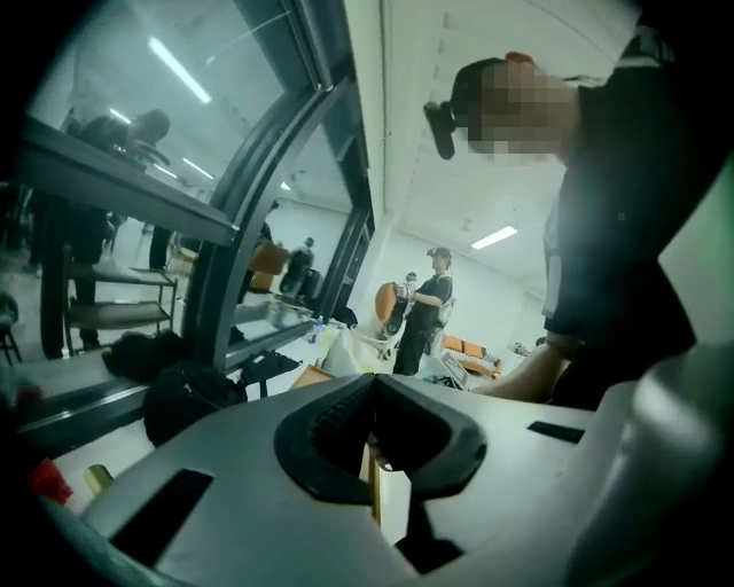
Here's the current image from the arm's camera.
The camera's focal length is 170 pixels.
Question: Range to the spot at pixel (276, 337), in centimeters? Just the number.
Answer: 122.1

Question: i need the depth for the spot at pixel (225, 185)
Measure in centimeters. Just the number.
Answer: 47.8

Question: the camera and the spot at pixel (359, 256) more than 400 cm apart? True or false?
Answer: False.

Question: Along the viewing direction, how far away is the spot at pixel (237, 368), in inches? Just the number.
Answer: 29.6

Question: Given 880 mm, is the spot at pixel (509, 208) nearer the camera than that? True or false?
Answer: False.

